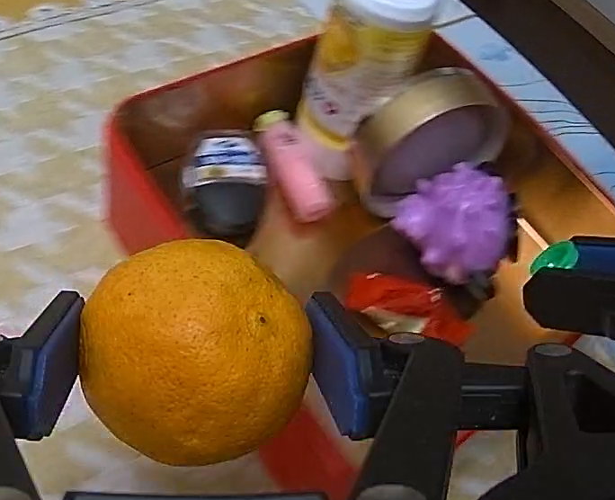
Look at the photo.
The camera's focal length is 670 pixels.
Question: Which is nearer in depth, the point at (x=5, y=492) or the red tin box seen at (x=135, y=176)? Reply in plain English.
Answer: The point at (x=5, y=492), I think.

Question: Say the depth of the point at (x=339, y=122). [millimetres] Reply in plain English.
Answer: Close to 305 mm.

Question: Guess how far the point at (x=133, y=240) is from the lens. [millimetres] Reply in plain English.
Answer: Maybe 277 mm.

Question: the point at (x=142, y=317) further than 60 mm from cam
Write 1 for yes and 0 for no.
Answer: 1

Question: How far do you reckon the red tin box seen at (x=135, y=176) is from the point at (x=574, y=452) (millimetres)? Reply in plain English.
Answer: That's roughly 202 mm.

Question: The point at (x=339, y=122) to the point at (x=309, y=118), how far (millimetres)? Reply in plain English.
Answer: approx 18 mm

